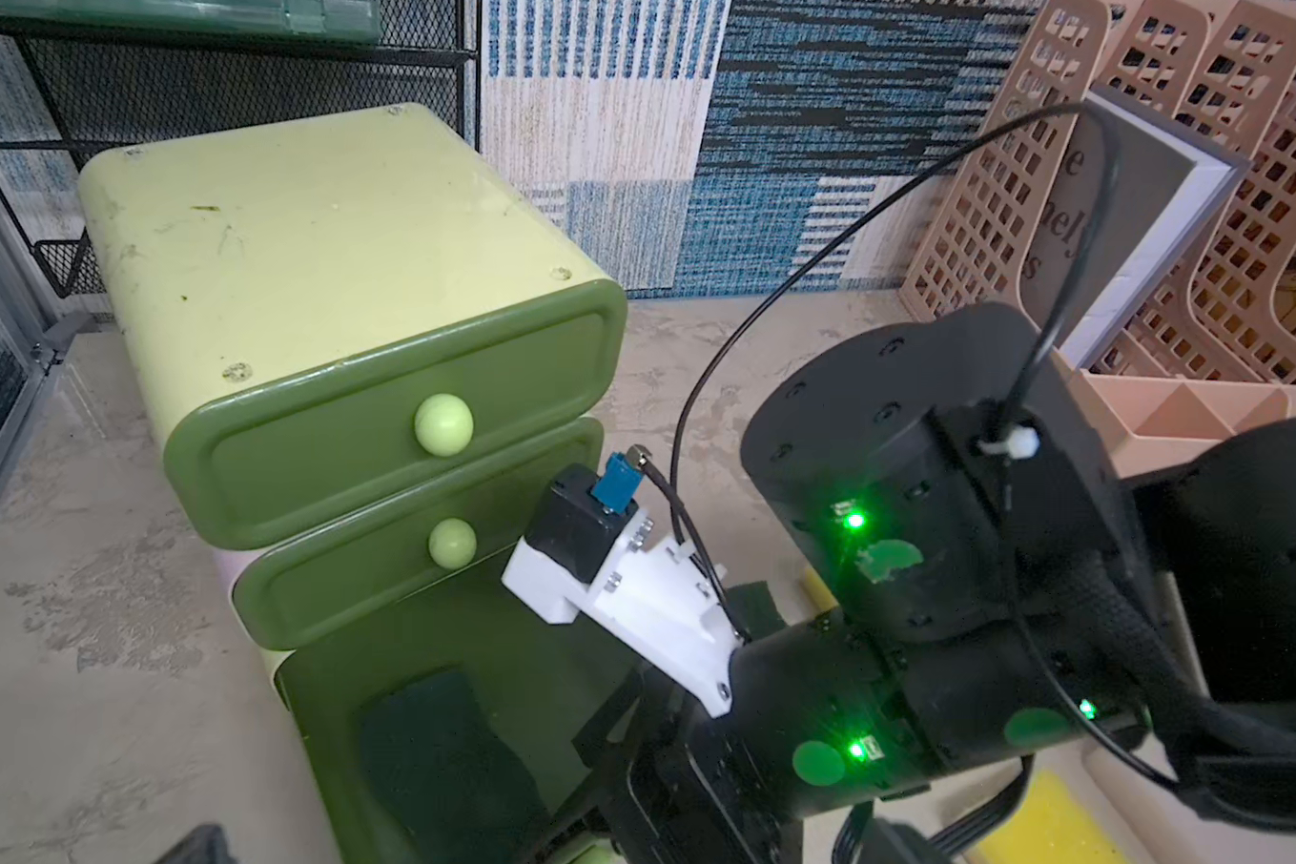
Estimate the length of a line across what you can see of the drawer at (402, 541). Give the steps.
Actual size ≈ 19.7 cm
Endpoints: (241, 619), (600, 446)
Apparent size = √((600 - 241)² + (619 - 446)²) = 399 px
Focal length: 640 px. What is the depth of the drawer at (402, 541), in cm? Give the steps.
Depth = focal length · actual size / apparent size = 640 · 19.7 / 399 = 31.6 cm
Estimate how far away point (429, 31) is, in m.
0.51
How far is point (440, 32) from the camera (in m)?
0.52
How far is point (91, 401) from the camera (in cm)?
53.5
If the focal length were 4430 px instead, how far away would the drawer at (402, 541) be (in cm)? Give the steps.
Depth = focal length · actual size / apparent size = 4430 · 19.7 / 399 = 218.7 cm
